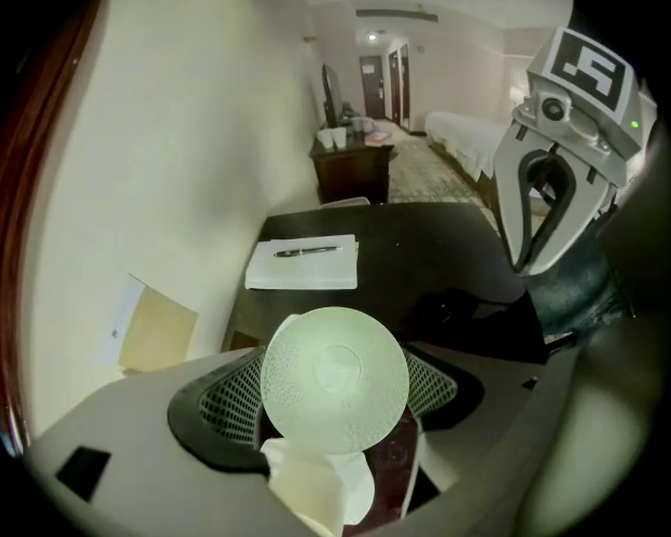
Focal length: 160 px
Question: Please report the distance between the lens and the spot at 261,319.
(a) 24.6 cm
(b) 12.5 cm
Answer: (a)

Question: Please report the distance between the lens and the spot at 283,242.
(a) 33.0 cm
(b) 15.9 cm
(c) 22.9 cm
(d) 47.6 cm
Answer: (a)

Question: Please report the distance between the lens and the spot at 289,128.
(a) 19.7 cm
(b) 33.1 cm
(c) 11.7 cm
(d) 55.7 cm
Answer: (d)

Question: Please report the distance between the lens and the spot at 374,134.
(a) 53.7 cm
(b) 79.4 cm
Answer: (b)

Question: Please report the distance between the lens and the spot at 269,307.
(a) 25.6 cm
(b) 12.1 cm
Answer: (a)

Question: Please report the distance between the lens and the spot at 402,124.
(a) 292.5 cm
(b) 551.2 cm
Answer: (a)

